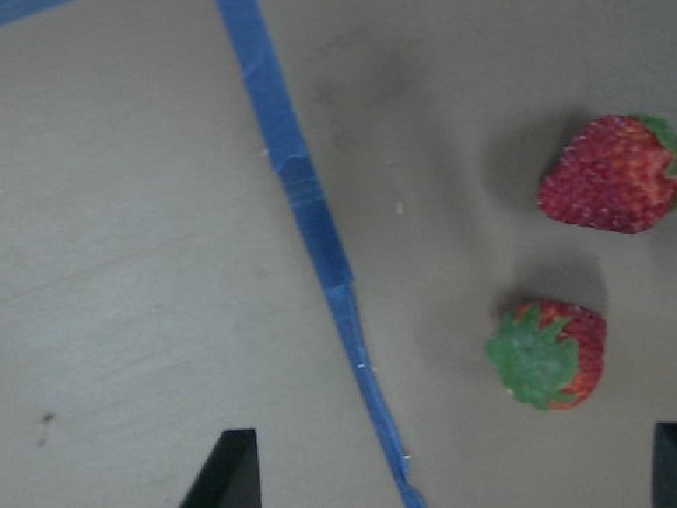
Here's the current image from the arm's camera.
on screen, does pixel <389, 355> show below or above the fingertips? Above.
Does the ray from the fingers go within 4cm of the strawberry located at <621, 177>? No.
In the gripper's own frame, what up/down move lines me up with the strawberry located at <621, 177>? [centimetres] up 6.5
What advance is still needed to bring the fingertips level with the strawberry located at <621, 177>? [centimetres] 1.1
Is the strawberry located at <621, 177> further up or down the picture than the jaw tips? Up.
